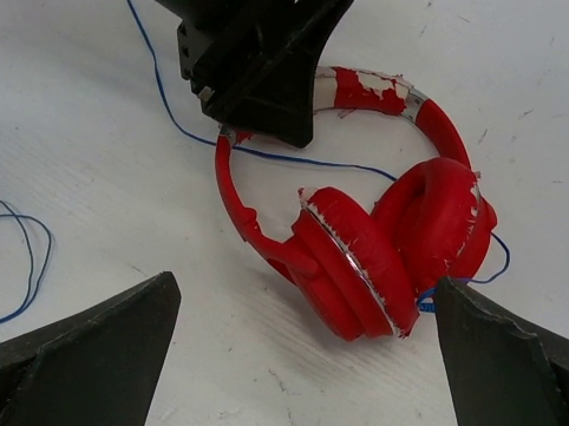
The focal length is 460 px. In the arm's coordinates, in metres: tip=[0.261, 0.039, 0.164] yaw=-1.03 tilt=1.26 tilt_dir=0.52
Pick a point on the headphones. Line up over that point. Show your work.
Headphones: pixel (363, 267)
Going straight down, the gripper lands at: (296, 349)
Offset right in the picture: about 0.030 m
Offset up in the picture: about 0.030 m
Picture right, in the arm's axes = (cos(yaw), sin(yaw)) = (cos(-1.03), sin(-1.03)) = (0.515, -0.857)
Picture up, in the arm's axes = (-sin(yaw), cos(yaw)) = (0.857, 0.515)
Move = offset right * picture right + offset up * picture up = 0.030 * (0.515, -0.857) + 0.030 * (0.857, 0.515) = (0.041, -0.010) m
Target = tip + move = (0.261, 0.039) + (0.041, -0.010) = (0.302, 0.029) m
Distance to move = sqrt(0.041^2 + (-0.010)^2) = 0.042 m
Lined up to begin with (within 0.02 m)? 0.042 >= 0.02, so no
